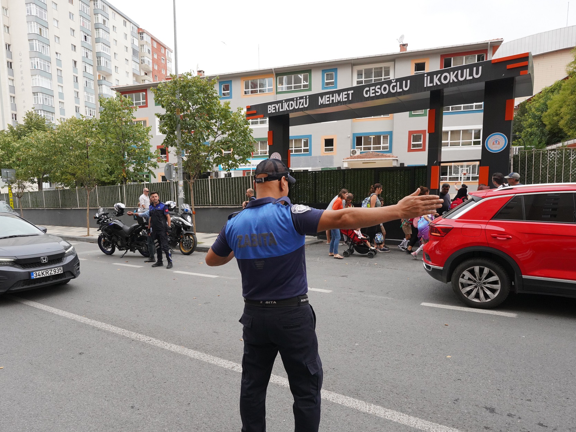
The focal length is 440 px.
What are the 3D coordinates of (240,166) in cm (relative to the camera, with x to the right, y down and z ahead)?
(-437, -444, 3972)

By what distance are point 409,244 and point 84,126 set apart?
1652cm

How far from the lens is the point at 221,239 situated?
8.69 ft

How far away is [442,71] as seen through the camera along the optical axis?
11300 mm

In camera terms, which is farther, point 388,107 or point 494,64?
point 388,107

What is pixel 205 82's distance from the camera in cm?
1836

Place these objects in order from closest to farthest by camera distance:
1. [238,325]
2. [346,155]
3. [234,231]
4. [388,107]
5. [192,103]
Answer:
[234,231] < [238,325] < [388,107] < [192,103] < [346,155]

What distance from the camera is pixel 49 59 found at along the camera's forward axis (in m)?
54.7

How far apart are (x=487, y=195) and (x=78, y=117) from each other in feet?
198

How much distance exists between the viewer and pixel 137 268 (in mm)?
9936

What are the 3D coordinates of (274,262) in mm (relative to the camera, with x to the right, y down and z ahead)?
(-77, 256, 2387)

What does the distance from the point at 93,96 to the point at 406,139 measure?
49.5 metres

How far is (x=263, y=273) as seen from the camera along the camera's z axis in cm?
239

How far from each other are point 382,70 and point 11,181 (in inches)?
1101

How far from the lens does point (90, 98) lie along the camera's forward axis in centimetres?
6270

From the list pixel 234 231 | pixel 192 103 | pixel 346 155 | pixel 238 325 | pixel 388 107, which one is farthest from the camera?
pixel 346 155

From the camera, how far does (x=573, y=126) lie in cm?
4266

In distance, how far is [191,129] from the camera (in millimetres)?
17907

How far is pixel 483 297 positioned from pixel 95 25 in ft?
241

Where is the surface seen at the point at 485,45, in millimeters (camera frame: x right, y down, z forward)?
(14123, -12192, 33000)

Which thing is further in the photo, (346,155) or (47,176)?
(346,155)

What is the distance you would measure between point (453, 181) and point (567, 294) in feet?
99.0

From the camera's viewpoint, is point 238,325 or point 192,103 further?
point 192,103
